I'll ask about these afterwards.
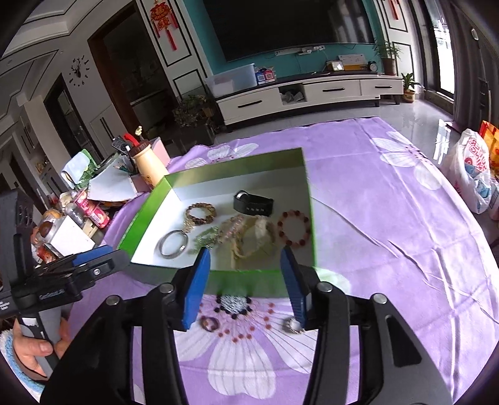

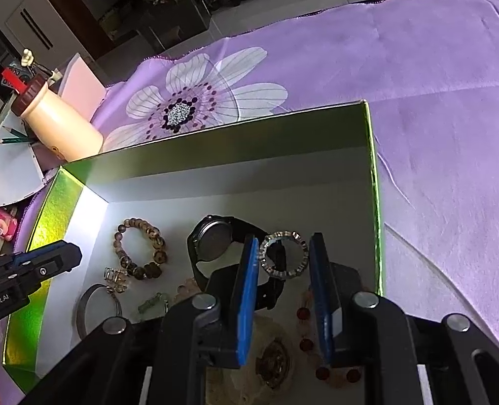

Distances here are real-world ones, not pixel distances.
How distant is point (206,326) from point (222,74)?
I'd say 319mm.

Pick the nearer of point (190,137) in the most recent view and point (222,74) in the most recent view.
That would be point (190,137) in the most recent view.

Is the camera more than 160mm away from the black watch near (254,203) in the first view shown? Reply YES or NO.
YES

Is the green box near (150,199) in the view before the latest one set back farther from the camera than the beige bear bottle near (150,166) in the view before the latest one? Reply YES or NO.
NO

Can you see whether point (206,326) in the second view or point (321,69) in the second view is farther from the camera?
Point (321,69) in the second view is farther.

